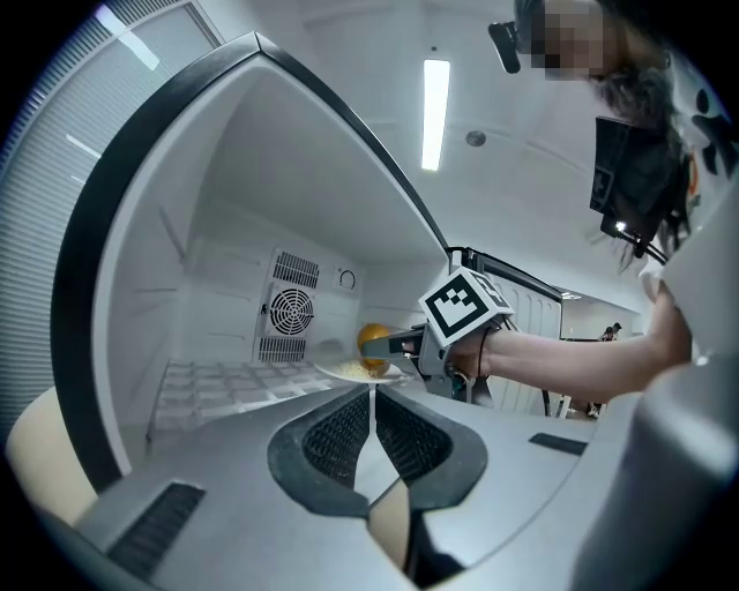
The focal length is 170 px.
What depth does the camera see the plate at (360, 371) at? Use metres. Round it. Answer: 0.26 metres or so.
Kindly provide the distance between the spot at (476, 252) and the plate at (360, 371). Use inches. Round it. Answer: Approximately 12 inches.
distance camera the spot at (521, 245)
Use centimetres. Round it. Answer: Depth: 228 centimetres.
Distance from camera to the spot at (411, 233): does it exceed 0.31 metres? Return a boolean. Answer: False
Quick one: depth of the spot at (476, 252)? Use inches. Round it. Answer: I'd estimate 12 inches.
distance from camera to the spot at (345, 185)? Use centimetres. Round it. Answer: The depth is 16 centimetres.
